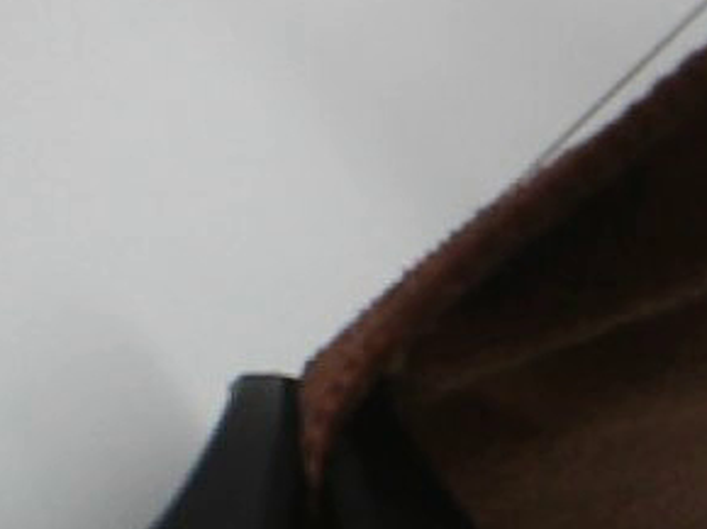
Question: I want to know how far the point at [525, 140] is from the camera. Give it in m. Roughly is fine. Tell me briefly.
Answer: From the viewpoint of this photo, the point at [525, 140] is 0.55 metres away.

Question: I want to know how far the point at [469, 125] is from the camera. Give it in m. Roughly is fine. Tell me briefly.
Answer: From the viewpoint of this photo, the point at [469, 125] is 0.56 metres away.

Question: I want to know how far the point at [274, 274] is from the camera. Give it in m. Roughly is fine. Tell me briefly.
Answer: From the viewpoint of this photo, the point at [274, 274] is 0.58 metres away.

Question: I want to know how far the point at [376, 279] is from the camera. Give it in m. Roughly is fine. Tell me briefly.
Answer: From the viewpoint of this photo, the point at [376, 279] is 0.56 metres away.

Question: I want to know how far the point at [542, 57] is from the camera. Give it in m. Roughly is fine. Tell me briefly.
Answer: From the viewpoint of this photo, the point at [542, 57] is 0.55 metres away.

Question: I want to know how far the point at [79, 405] is from the camera. Give it in m. Roughly is fine. Tell me briefly.
Answer: From the viewpoint of this photo, the point at [79, 405] is 0.60 metres away.

Question: Estimate depth: the point at [266, 296]. Give it in m. Roughly is fine. Tell me briefly.
Answer: Seen from the camera, the point at [266, 296] lies at a depth of 0.58 metres.

Question: Give an estimate of the distance between the point at [79, 405] and the point at [376, 279]. Give it in m. Roughly is fine. Tell me briefly.
Answer: The point at [79, 405] and the point at [376, 279] sit about 0.17 metres from each other.

